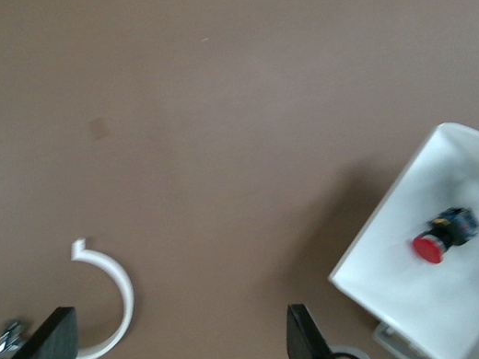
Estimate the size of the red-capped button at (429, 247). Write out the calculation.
Physical size ≈ 4.1 cm
Edge pixels: (418, 236), (441, 260)
Size in the image = √((441 - 418)² + (260 - 236)²) = 33 px
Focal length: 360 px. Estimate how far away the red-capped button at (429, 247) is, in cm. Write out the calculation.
Depth = focal length × physical size / size in the image = 360 × 4.1 / 33 = 44.7 cm
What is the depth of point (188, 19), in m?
0.551
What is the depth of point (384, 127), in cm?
60.3
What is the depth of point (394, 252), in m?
0.481
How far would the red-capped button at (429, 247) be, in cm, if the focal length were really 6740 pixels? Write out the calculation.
Depth = focal length × physical size / size in the image = 6740 × 4.1 / 33 = 837.4 cm
